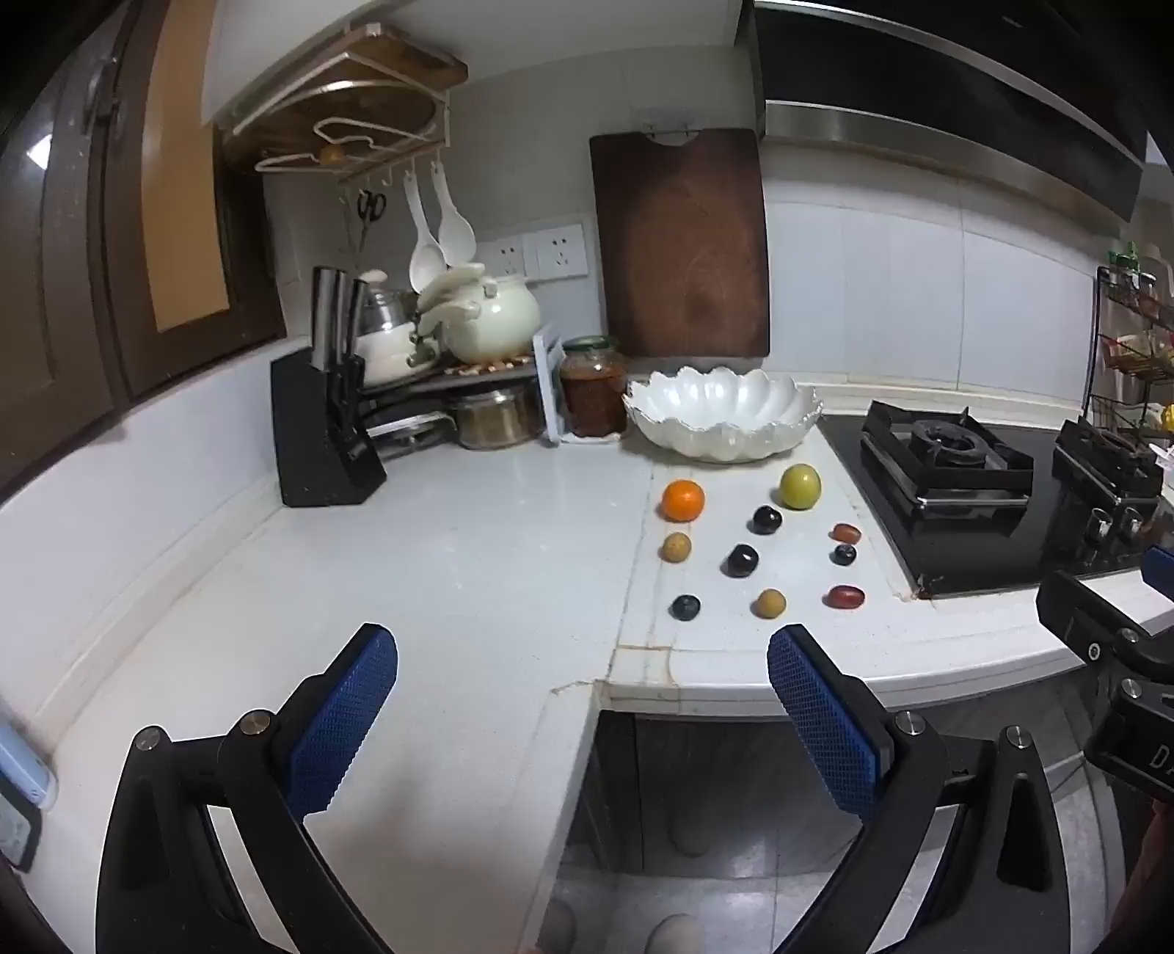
Q1. Sorting the knife block at (x=328, y=461) and the green fruit at (x=800, y=488) by pixel x in descending order, which comes first, the green fruit at (x=800, y=488) or the knife block at (x=328, y=461)?
(1) the green fruit
(2) the knife block
A1. (1) the green fruit

Q2. Which way should I push the knife block at (x=328, y=461) to get it closer to the green fruit at (x=800, y=488): right or left, from the camera's view?
(1) left
(2) right
A2. (2) right

Q3. Would the gripper need to open wider for the jar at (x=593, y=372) than for the wooden board at (x=682, y=216)?
(1) no
(2) yes
A3. (1) no

